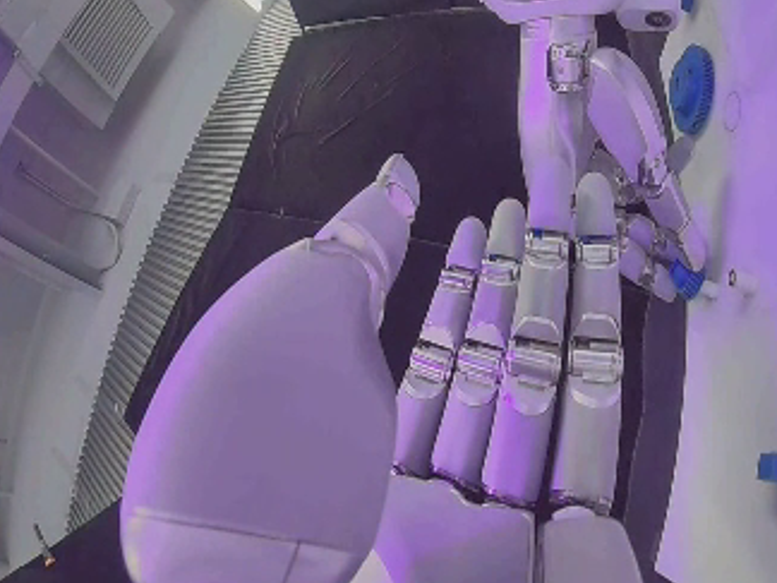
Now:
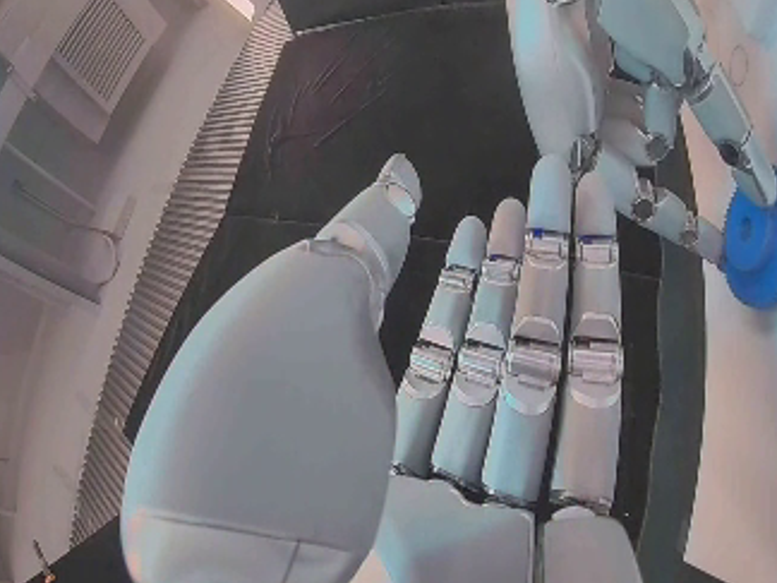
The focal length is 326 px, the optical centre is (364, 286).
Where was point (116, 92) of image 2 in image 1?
[122, 79]
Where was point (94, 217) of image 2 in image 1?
[97, 202]
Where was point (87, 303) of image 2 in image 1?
[89, 288]
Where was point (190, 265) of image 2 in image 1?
[193, 255]
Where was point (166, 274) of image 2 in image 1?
[169, 264]
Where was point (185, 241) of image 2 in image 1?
[189, 231]
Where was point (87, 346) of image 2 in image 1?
[88, 331]
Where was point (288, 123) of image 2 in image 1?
[294, 119]
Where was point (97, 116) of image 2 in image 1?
[102, 102]
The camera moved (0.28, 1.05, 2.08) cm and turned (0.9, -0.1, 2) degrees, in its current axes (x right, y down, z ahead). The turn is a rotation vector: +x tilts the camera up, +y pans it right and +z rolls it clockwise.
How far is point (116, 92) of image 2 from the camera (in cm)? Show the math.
Match in image 1: (122, 79)
Lens distortion: too large to triangulate
Estimated depth ≈ 166.8 cm
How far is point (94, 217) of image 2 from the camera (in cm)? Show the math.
Match in image 1: (97, 202)
Lens distortion: too large to triangulate
Estimated depth ≈ 160.0 cm
